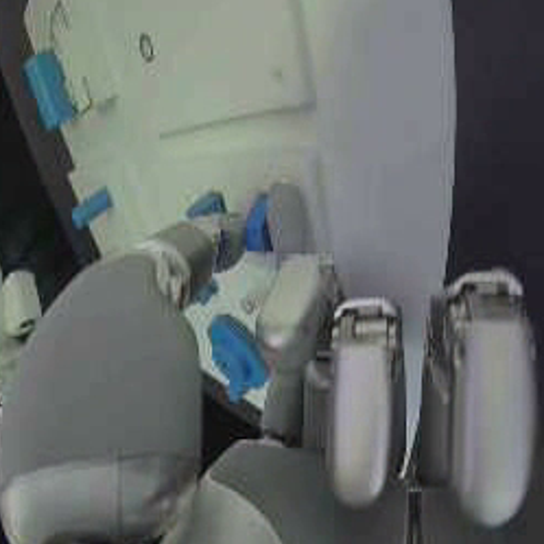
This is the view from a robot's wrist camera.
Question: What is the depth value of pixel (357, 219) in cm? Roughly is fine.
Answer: 12

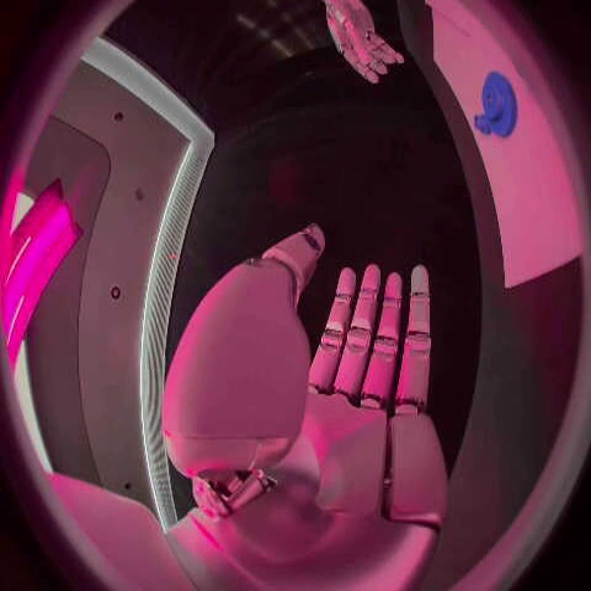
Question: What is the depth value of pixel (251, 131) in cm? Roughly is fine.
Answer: 95

